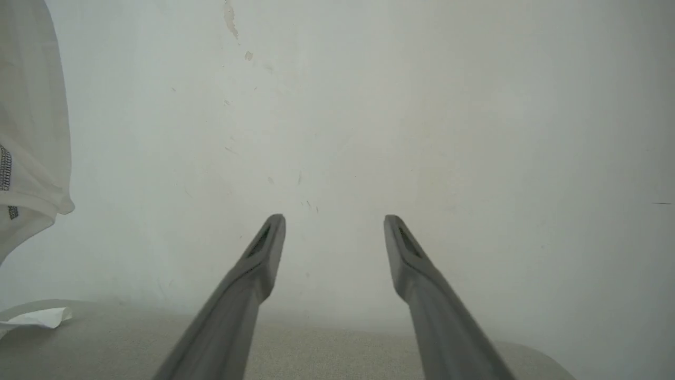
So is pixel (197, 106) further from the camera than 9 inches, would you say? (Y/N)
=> Y.
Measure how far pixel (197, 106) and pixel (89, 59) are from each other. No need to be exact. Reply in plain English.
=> The distance is about 11 inches.
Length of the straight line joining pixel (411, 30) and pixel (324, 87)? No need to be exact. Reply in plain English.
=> It comes to 7 inches.
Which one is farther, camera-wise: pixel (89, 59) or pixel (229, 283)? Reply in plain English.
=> Pixel (89, 59).
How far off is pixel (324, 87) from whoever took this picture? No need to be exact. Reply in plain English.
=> 19 inches.
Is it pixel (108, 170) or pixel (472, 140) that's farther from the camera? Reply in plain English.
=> The farther one is pixel (108, 170).
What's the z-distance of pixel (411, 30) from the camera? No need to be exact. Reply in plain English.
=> I'd estimate 17 inches.
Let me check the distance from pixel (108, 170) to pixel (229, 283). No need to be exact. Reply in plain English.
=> Looks like 29 inches.
